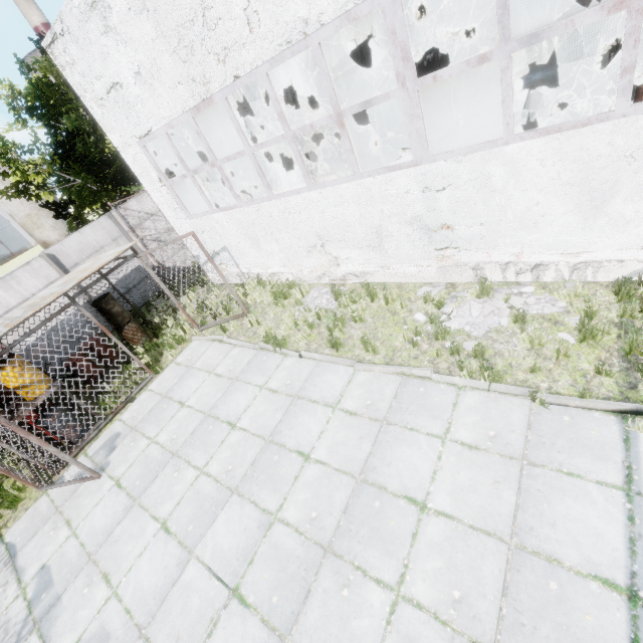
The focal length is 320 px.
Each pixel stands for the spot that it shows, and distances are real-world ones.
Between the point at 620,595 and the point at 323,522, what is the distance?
10.6 feet

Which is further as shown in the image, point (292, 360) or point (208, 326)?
point (208, 326)

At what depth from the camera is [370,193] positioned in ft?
22.5

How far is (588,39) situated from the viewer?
7.37 meters

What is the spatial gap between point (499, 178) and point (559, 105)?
5.14 m

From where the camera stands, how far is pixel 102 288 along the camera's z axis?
516 inches

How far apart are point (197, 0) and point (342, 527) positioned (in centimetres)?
918

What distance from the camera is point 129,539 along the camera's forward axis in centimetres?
564

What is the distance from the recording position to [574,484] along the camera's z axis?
380 cm

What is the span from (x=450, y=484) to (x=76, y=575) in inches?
253

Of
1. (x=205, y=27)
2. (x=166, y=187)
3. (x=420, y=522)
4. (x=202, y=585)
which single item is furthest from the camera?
(x=166, y=187)

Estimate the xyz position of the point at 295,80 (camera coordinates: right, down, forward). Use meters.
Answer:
(-1.25, -11.75, 15.70)

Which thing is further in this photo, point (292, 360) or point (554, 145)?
point (292, 360)

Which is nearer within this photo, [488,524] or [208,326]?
[488,524]

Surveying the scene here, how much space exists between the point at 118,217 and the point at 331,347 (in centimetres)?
1170

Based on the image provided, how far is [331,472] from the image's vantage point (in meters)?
5.10

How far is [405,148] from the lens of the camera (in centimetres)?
1075

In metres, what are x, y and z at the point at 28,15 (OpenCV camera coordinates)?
(-52.69, -55.04, 57.84)

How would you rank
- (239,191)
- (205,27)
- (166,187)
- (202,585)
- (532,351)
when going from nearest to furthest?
(202,585), (532,351), (205,27), (166,187), (239,191)

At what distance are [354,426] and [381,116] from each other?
1004 cm

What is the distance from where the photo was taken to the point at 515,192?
5492mm

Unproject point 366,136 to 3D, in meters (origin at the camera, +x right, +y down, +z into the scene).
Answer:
(1.55, -6.41, 11.12)

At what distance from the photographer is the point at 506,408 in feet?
15.7
